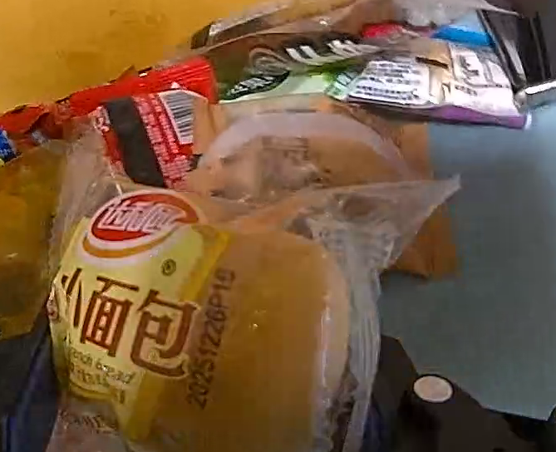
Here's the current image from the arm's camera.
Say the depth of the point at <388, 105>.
Approx. 18.3 cm
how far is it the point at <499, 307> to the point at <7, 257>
Approx. 16.1 cm
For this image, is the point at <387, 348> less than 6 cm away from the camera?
No
